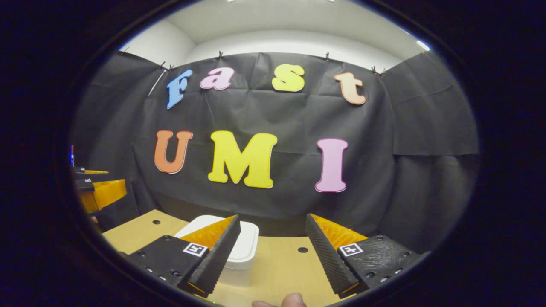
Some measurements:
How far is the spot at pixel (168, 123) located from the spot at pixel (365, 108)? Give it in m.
1.243 metres.
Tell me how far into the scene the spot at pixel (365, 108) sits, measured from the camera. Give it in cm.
60.7 centimetres.
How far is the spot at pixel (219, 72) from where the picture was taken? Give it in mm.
705 millimetres.
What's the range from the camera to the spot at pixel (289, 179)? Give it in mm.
650 millimetres.
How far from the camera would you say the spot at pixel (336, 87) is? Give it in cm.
64.8 centimetres.
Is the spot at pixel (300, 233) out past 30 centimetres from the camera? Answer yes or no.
Yes.
